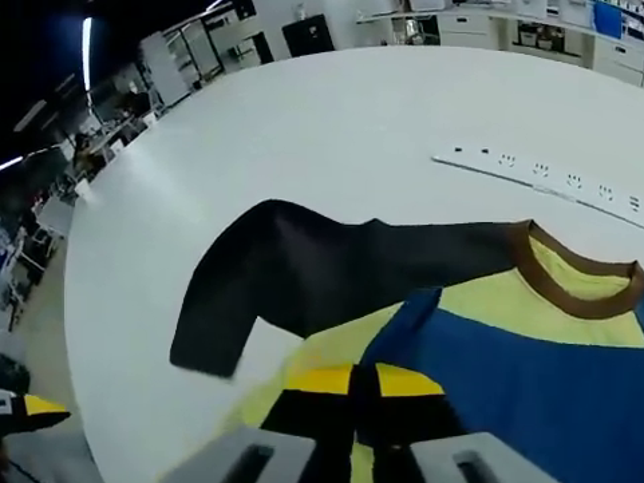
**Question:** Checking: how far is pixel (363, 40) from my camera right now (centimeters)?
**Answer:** Approximately 218.2 cm.

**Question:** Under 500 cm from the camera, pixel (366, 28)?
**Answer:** Yes.

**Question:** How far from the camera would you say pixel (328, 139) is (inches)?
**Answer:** Approximately 16.2 in.

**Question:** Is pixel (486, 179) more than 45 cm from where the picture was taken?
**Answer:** No.

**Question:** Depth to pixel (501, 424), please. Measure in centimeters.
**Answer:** Approximately 11.9 cm.

